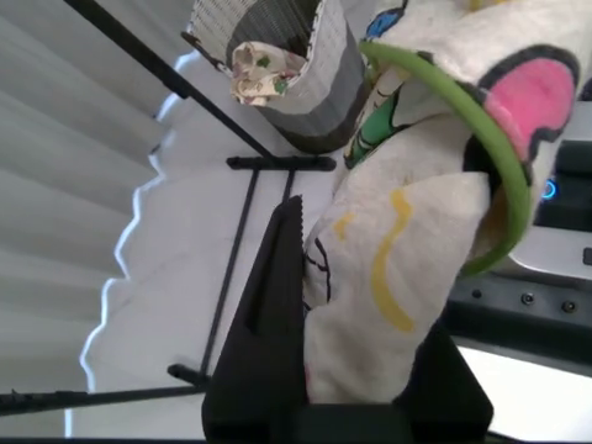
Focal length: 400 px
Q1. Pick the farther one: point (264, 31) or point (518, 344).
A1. point (264, 31)

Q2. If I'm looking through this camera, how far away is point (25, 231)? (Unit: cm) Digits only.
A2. 119.5

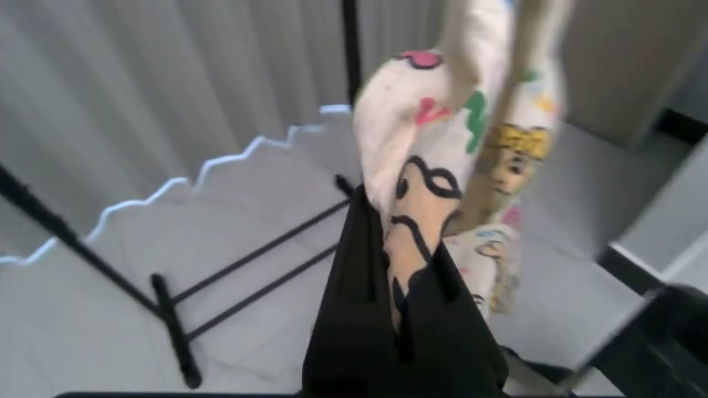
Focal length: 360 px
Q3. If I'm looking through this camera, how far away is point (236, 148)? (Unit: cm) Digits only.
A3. 149.7

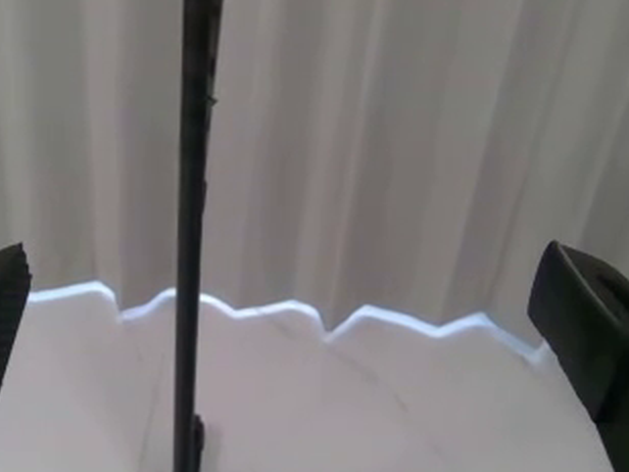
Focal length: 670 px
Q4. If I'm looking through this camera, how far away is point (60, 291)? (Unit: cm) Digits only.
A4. 129.7

